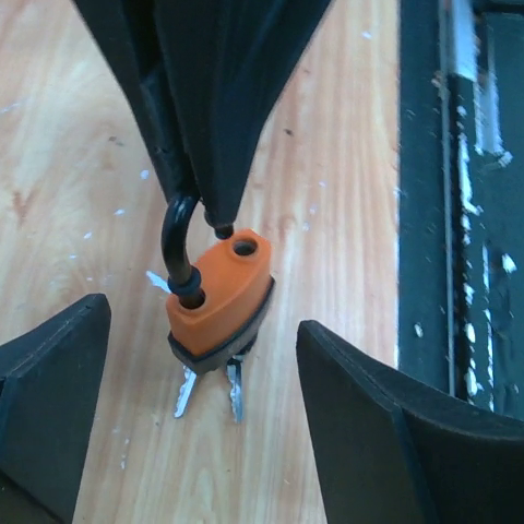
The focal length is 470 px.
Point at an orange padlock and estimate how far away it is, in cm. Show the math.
Location: (215, 328)
Endpoints: (180, 360), (269, 244)
Size in the image = √((269 - 180)² + (360 - 244)²) = 146 px
True size ≈ 5.2 cm
Distance from the camera = focal length × true size / size in the image = 470 × 5.2 / 146 = 16.7 cm
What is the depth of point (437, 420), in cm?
6.8
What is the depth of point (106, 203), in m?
0.259
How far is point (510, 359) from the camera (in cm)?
21.4
